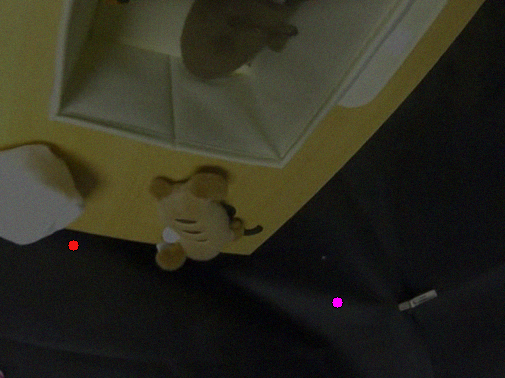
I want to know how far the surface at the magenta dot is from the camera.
80 cm
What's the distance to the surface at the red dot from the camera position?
63 cm
